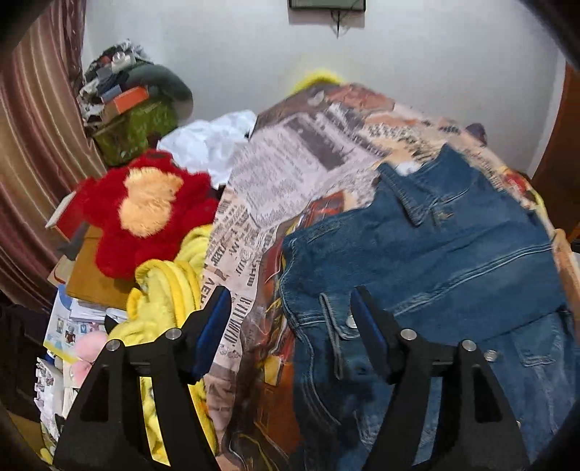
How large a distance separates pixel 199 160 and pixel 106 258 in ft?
1.150

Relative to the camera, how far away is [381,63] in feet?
3.089

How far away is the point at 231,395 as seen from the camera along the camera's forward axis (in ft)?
0.629

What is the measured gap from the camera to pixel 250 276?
11.06 inches

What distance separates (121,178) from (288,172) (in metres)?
0.341

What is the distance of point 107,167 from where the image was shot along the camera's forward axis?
3.555 feet

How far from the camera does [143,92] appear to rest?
88.5 centimetres

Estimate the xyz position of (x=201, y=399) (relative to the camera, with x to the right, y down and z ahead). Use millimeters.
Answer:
(-94, 174, 172)

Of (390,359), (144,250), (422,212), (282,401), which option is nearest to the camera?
(390,359)

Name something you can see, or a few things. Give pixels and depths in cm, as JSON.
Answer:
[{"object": "bed", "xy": [297, 170], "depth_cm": 40.4}, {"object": "denim jacket", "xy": [435, 261], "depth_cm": 22.2}, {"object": "red plush toy", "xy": [145, 214], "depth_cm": 32.7}]

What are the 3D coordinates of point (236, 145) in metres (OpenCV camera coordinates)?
(-0.121, -0.196, 0.459)

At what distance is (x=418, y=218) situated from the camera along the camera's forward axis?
0.858 ft

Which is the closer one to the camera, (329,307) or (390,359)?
(390,359)

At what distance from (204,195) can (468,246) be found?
46.0 cm

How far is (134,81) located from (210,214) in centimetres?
115.0

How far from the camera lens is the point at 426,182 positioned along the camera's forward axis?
0.292 m

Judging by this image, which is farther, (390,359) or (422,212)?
(422,212)

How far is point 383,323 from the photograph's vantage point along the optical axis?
80 millimetres
